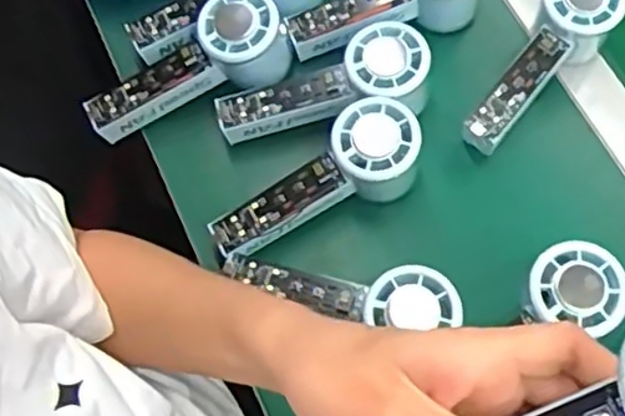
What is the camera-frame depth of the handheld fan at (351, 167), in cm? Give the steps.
Edges: (224, 258), (406, 105)
Physical size across the line of sight ≈ 16.0 cm
Size in pixels = √((406 − 224)² + (258 − 105)²) = 238 px
Focal length ≈ 760 px
Distance from the camera = focal length × physical size ÷ size in pixels = 760 × 16.0 ÷ 238 = 51.1 cm
